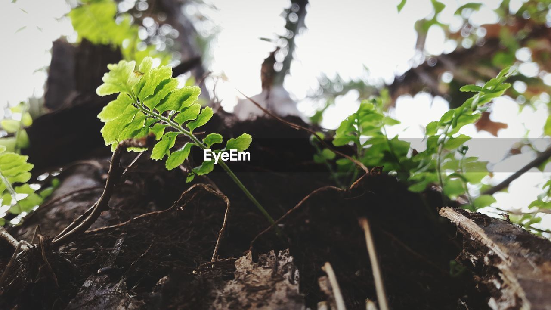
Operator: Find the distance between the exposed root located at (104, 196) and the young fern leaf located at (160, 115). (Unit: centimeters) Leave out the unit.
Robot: 4.0
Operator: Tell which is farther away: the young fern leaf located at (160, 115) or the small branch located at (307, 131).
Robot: small branch
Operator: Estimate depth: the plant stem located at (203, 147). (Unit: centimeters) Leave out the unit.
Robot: 13.2
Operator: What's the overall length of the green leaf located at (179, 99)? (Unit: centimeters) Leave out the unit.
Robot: 1.9
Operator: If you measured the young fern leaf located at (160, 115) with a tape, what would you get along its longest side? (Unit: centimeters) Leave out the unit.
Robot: 8.7
